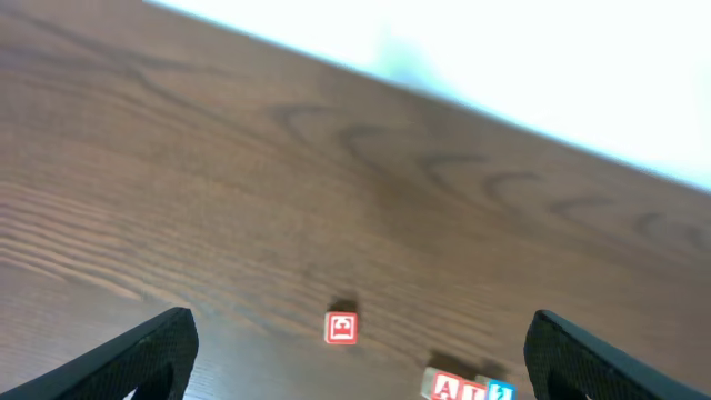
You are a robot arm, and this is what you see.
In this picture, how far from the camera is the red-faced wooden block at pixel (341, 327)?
378 millimeters
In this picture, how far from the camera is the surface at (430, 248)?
455 millimeters
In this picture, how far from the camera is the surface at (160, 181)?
413 millimeters
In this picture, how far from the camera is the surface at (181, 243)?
398 millimeters
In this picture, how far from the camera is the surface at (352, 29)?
474 millimeters
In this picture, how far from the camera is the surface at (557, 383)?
82 millimeters
